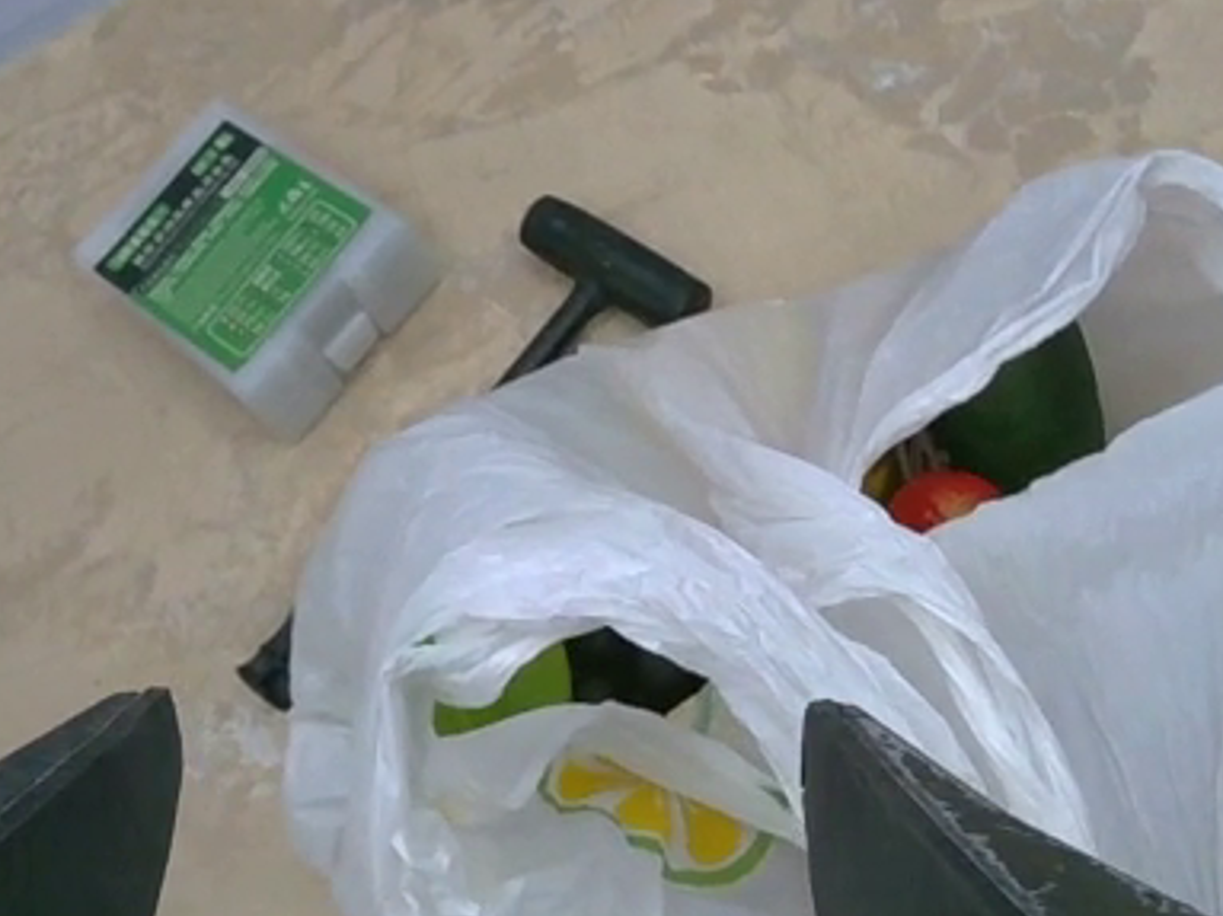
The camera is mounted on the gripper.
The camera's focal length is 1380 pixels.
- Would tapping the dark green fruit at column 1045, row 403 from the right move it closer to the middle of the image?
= yes
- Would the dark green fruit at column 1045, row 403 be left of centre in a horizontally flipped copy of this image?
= yes
